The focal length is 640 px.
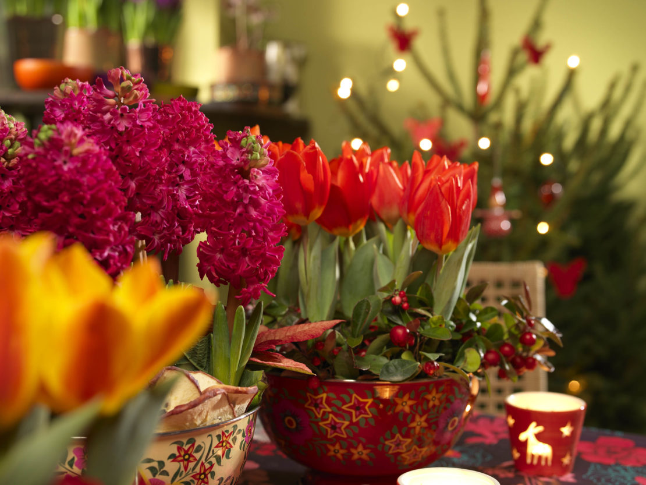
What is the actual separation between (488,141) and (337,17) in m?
1.42

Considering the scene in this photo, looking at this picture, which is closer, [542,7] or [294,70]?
[542,7]

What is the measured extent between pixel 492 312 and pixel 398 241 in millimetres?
108

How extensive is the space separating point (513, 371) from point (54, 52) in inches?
81.1

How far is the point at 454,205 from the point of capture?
0.51m

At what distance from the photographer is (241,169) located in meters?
0.40

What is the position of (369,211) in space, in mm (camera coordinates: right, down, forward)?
(43, -28, 588)

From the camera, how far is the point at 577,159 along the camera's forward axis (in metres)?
2.13

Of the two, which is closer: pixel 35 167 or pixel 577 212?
pixel 35 167

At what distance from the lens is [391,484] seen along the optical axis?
22.1 inches

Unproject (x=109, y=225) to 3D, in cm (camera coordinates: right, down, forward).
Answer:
(-11, -1, 34)

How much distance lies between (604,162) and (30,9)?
1.97 metres

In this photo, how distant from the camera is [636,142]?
2.21 meters

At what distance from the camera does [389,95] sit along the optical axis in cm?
261

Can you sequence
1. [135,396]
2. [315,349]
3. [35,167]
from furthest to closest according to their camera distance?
[315,349] > [35,167] > [135,396]

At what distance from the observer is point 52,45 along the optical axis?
2162 millimetres

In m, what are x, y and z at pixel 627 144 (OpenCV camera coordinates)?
(0.99, -0.32, 2.08)

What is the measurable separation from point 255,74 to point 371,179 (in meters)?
1.89

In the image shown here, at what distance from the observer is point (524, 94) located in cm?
238

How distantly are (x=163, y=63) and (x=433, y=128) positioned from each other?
1.05m

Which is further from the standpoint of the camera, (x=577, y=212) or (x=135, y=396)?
(x=577, y=212)

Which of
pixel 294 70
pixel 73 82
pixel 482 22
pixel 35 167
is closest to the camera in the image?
pixel 35 167

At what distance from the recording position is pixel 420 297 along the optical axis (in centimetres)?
54
